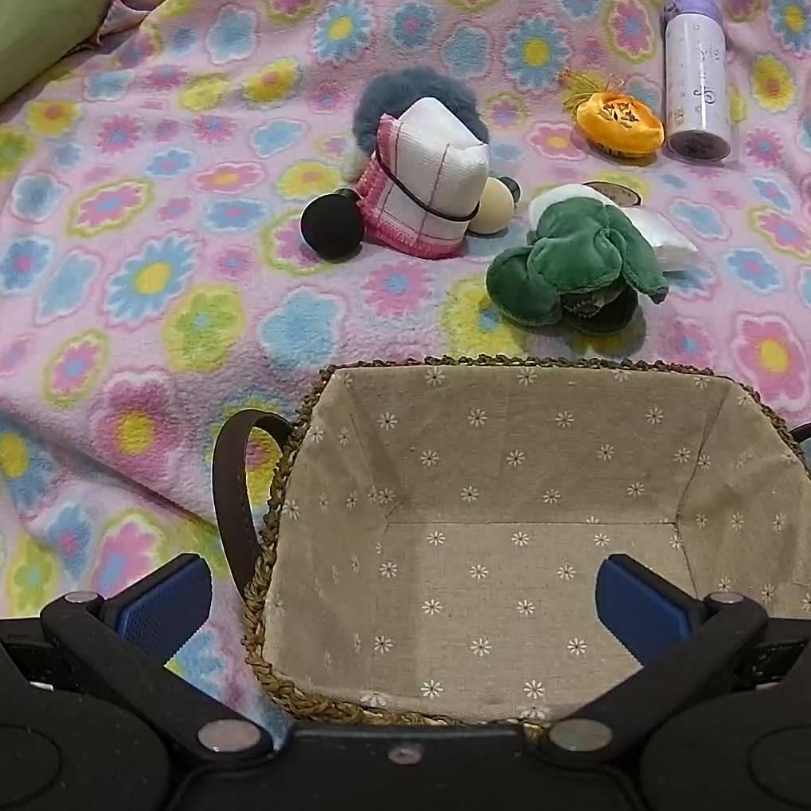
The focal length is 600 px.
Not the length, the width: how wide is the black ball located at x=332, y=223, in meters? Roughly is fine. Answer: I'd say 0.04 m.
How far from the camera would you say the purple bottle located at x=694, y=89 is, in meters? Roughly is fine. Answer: 0.44 m from the camera.
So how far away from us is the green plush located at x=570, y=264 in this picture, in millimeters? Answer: Roughly 271 mm from the viewpoint.
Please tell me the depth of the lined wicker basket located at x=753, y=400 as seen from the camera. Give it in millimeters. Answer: Maybe 277 mm.
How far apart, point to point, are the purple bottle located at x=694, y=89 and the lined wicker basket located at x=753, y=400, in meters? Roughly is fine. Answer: 0.35 m or so.
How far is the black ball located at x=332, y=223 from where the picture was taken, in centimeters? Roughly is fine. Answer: Maybe 34 cm.
